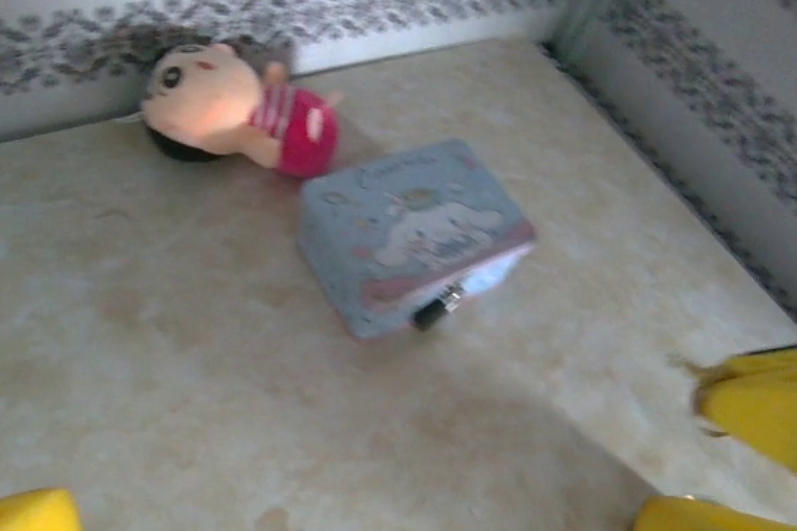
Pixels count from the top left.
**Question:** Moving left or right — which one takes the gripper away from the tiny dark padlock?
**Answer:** Left.

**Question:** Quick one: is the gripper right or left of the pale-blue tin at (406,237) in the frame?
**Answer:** Left.

